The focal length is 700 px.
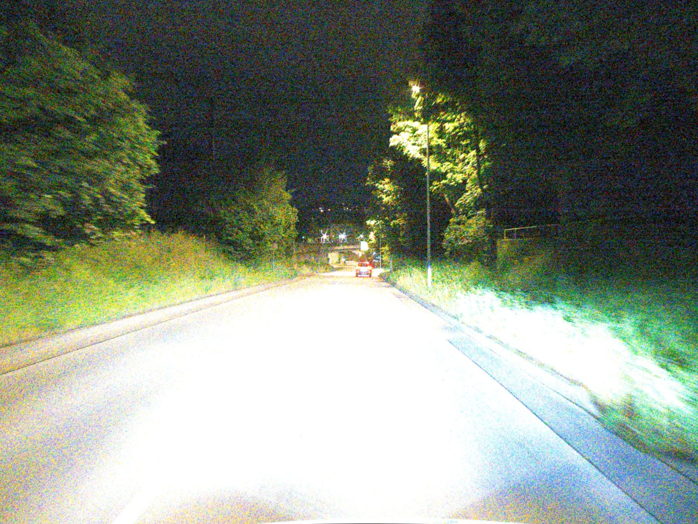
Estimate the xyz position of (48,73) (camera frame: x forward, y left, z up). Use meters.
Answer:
(13.92, 5.89, 3.52)

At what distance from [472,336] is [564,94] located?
253 inches

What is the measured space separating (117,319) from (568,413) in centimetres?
1134

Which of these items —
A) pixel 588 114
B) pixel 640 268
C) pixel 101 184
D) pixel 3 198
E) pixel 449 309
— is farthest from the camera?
pixel 449 309

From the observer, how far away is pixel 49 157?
14240mm

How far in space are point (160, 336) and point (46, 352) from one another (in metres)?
2.64

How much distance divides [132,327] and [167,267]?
11.6 m

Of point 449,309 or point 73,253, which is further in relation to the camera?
point 73,253

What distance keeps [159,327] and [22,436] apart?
997 cm

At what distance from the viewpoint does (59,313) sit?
12501 millimetres

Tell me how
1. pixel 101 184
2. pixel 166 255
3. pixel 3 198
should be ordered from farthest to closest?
pixel 166 255 → pixel 101 184 → pixel 3 198

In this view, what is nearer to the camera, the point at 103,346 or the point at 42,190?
the point at 103,346

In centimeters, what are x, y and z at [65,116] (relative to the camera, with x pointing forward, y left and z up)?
(1403, 560, 274)

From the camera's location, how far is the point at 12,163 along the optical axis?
1320cm

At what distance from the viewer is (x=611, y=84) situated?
48.2 ft

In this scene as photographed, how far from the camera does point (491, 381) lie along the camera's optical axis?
9.04 metres

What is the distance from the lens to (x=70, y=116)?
14.0m

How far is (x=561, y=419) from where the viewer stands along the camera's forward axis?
6.77 meters

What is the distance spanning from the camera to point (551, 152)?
16.2 m

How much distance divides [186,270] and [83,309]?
15.0 metres

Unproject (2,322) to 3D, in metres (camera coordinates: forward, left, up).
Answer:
(11.39, 5.53, -0.93)

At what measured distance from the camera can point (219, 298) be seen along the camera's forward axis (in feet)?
87.1

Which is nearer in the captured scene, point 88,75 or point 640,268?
point 640,268
